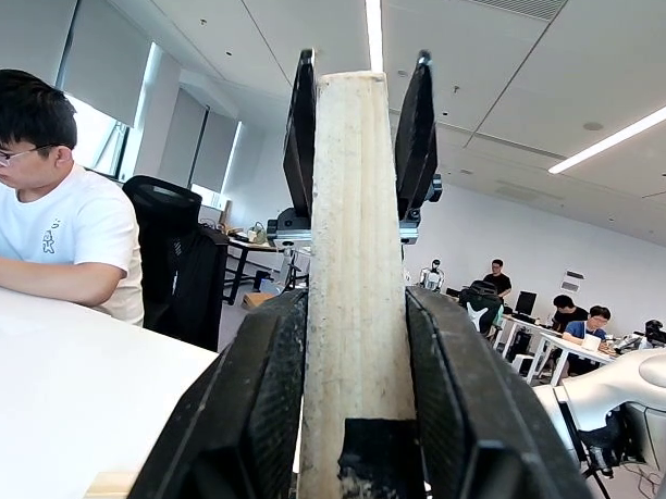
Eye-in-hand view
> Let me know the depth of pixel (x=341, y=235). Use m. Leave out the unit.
0.10
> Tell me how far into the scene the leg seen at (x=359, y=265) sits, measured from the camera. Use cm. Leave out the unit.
9
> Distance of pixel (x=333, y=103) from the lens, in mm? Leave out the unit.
126
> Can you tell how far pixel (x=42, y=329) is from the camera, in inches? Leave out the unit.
25
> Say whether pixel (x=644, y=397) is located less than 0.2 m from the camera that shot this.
no
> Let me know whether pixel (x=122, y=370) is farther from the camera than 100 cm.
no
